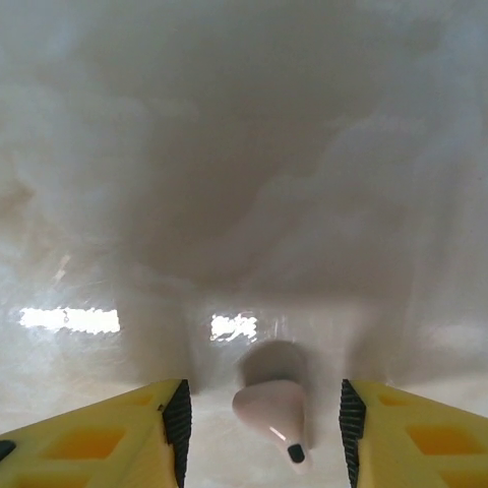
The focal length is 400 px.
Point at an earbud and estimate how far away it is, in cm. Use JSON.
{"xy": [269, 407], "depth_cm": 8.9}
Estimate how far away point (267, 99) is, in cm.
6.9
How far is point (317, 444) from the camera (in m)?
0.106
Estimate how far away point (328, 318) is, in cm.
8.9
